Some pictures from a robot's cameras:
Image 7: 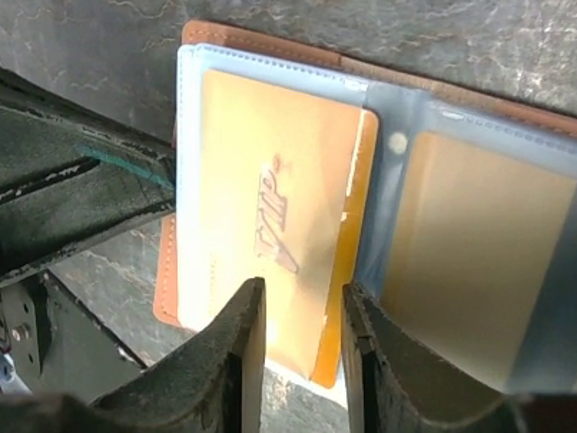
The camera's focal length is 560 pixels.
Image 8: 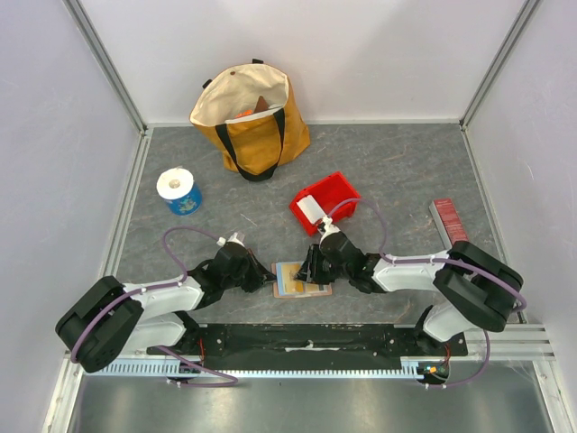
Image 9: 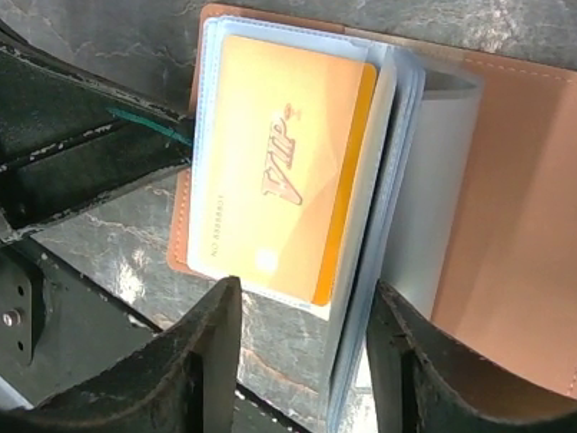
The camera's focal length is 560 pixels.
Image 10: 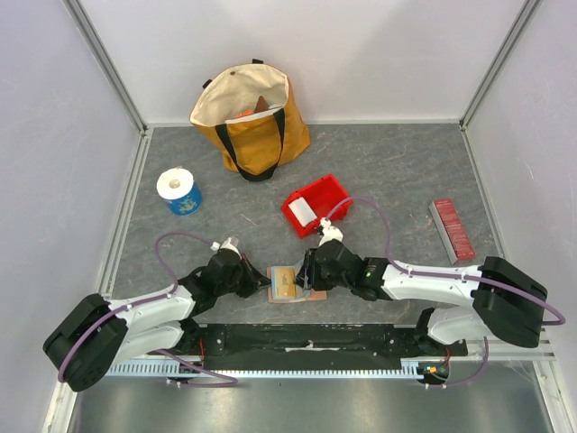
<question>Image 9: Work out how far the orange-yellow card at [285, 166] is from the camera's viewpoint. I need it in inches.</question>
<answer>About 7.5 in from the camera.</answer>
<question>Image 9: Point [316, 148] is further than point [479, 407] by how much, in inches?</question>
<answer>Approximately 4.7 in.</answer>
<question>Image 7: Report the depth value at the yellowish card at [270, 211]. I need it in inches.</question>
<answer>It's about 6.2 in away.</answer>
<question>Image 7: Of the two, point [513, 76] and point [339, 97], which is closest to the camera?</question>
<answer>Point [513, 76] is closer.</answer>
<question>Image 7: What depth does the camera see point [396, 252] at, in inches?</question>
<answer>Roughly 5.4 in.</answer>
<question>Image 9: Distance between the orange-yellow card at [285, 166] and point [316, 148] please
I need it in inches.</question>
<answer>The distance is about 0.5 in.</answer>
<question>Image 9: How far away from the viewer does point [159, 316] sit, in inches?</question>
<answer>Depth: 10.9 in.</answer>
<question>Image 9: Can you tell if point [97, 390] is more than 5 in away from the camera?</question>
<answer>No</answer>
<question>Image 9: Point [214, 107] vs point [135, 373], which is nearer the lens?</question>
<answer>Point [135, 373] is in front.</answer>
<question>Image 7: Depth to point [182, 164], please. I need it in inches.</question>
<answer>I'd estimate 6.8 in.</answer>
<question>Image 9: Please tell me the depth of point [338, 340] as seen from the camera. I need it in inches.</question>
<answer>Somewhere near 5.3 in.</answer>
